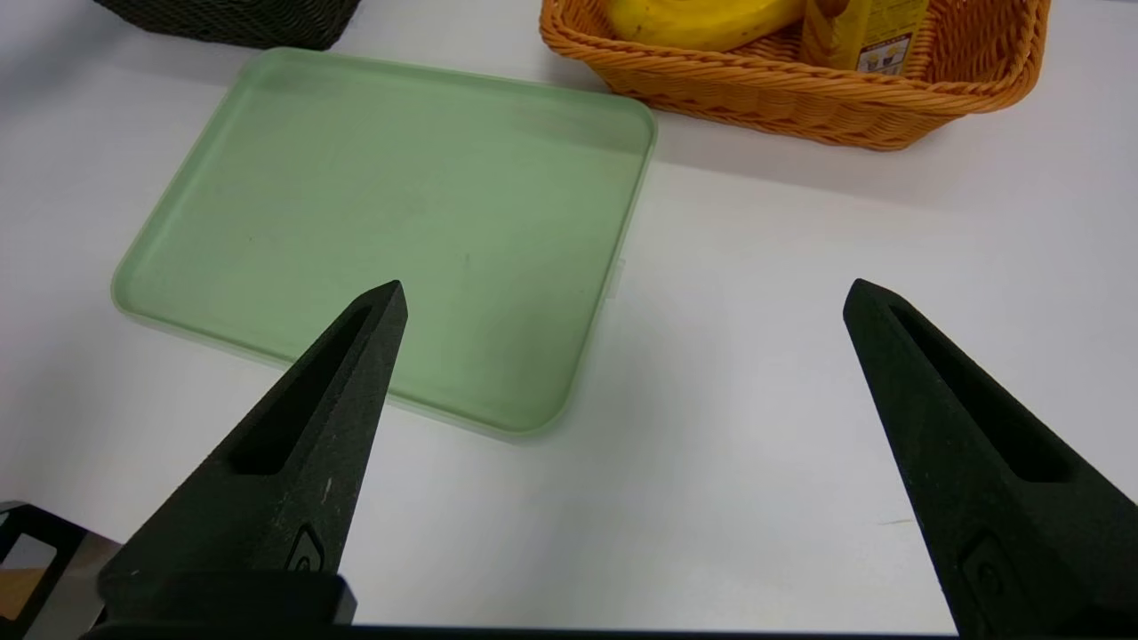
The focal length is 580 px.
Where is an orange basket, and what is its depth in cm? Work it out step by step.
Position in the image: (744, 87)
Opposite edges: (599, 75), (1037, 75)
Span in the image = 1037 - 599 = 438 px
Real span ≈ 25.8 cm
Depth = focal length * real span / span in the image = 580 * 25.8 / 438 = 34.2 cm
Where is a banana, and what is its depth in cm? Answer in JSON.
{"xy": [701, 28], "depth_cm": 41.0}
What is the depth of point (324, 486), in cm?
8.0
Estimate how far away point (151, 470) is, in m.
0.396
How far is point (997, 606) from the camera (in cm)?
7.2
